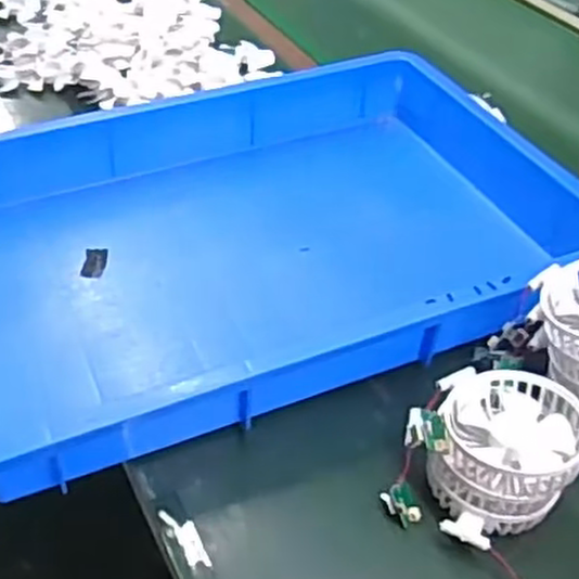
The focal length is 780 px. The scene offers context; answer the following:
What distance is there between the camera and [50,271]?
2.271 feet

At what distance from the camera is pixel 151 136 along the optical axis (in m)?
0.793

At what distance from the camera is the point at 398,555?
0.528 meters

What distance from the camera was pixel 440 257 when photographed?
68.0cm

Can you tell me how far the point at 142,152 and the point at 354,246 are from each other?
0.250m

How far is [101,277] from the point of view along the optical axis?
2.287 feet

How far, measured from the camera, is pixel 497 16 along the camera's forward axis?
109.9cm

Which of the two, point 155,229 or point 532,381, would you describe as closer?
point 532,381

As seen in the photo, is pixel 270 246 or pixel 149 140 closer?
pixel 270 246

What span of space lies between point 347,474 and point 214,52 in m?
0.575

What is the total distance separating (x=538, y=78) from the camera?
3.420 ft

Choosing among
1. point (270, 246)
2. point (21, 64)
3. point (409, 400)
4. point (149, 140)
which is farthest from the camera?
point (21, 64)

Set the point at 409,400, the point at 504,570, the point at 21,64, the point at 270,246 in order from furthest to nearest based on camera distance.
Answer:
the point at 21,64 > the point at 270,246 > the point at 409,400 > the point at 504,570

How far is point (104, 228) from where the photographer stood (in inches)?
28.79

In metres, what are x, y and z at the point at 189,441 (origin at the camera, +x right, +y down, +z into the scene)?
(-0.076, 0.114, 0.590)

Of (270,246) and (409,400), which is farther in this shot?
(270,246)

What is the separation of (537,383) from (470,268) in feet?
0.428

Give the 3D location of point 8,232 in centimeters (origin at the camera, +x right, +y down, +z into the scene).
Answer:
(-26.2, -5.3, 70.9)

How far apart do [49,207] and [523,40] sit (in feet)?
2.255

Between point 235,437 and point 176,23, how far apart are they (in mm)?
619

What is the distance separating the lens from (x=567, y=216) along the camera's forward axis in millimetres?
707

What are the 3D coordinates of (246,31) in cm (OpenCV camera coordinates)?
(-5.7, -33.9, 101.1)

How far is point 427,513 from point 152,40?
66.5 cm
